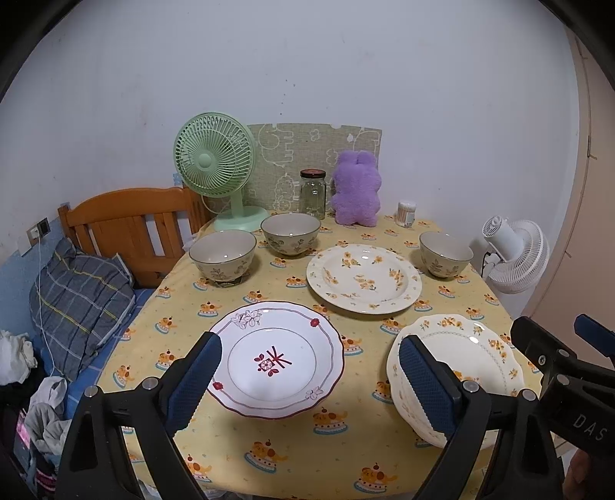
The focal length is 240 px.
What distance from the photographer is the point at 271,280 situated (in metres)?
0.442

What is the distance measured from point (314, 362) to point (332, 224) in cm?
45.5

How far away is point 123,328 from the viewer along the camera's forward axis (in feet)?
2.169

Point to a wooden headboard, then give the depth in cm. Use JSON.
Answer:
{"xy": [127, 227], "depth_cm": 75.5}

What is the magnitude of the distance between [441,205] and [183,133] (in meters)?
0.824

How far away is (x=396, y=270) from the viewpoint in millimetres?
439

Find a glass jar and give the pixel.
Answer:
(313,194)

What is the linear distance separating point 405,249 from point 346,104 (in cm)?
45.3

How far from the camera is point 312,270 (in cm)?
41.9

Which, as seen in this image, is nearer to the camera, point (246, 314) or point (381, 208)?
point (246, 314)

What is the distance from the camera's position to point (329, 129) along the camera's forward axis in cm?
61.5

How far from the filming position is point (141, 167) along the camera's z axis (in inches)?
25.47

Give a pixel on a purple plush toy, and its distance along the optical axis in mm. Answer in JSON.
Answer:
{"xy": [357, 192], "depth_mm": 615}

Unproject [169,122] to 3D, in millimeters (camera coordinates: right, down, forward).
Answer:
(-467, -487, 571)

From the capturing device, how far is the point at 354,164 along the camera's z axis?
2.061 ft

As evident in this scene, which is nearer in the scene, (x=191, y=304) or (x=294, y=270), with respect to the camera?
(x=191, y=304)

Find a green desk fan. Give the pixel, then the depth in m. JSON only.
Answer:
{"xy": [215, 165], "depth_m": 0.464}

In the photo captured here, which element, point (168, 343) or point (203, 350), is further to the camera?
point (168, 343)

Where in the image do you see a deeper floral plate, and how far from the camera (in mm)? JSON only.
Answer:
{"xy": [363, 279], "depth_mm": 444}

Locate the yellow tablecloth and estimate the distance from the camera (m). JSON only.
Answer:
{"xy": [230, 454], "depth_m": 0.184}

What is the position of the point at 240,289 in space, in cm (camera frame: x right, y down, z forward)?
(-12.6, 3.9, 41.8)

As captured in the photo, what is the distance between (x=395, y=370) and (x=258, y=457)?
0.608 feet

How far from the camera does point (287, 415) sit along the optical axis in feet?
0.663
